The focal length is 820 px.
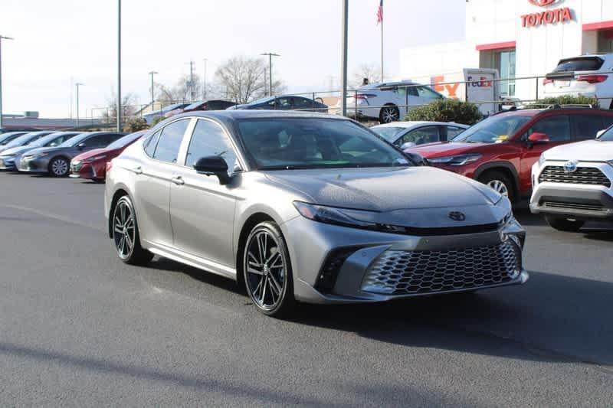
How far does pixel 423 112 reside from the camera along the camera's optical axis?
24984mm

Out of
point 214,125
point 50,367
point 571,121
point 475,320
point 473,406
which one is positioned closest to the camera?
point 473,406

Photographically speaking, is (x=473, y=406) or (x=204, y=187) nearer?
(x=473, y=406)

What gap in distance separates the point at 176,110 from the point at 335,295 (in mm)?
38429

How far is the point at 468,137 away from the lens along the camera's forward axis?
13.5 metres

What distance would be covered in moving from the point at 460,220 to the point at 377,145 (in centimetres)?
181

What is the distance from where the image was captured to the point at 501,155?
41.3ft

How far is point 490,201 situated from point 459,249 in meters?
0.59

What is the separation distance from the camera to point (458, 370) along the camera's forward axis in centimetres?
476

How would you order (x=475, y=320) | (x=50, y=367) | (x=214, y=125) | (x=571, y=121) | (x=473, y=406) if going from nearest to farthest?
(x=473, y=406) → (x=50, y=367) → (x=475, y=320) → (x=214, y=125) → (x=571, y=121)

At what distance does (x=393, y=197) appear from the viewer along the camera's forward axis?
5.66 metres

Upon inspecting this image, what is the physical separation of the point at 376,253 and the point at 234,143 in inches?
72.6

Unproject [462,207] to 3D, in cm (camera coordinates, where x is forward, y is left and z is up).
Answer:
(570, -108, -2)

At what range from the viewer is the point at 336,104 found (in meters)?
46.1

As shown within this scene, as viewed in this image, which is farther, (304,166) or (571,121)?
(571,121)

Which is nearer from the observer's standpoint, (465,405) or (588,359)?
(465,405)

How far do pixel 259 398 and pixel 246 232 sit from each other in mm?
2073

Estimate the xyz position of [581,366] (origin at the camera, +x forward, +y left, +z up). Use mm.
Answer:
(4840, -1613, -954)

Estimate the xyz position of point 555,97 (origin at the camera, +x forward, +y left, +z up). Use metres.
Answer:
(24.52, -7.42, 3.17)

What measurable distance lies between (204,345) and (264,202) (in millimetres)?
1147

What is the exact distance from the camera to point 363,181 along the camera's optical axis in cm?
605

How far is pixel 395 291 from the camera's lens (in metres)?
5.45

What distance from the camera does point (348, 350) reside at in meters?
5.20
